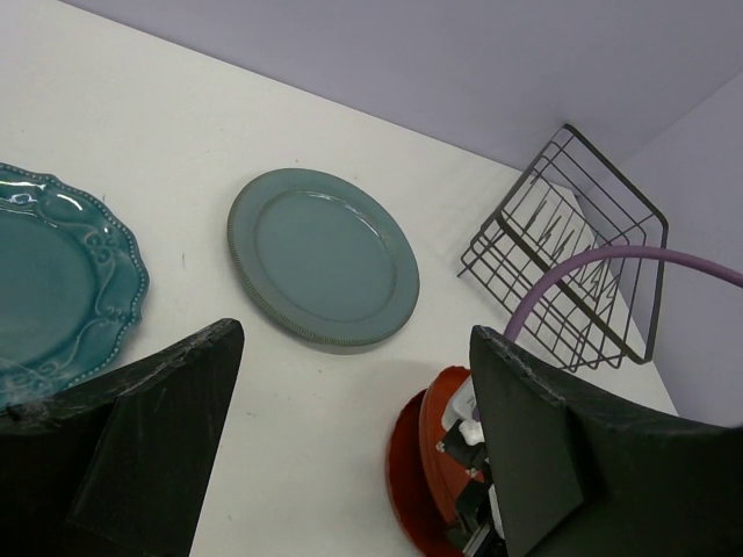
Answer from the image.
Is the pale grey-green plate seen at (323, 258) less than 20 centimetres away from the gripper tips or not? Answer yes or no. No
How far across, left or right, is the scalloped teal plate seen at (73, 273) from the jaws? Left: 22.4 centimetres
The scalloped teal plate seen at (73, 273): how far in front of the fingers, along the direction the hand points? 14.2 centimetres
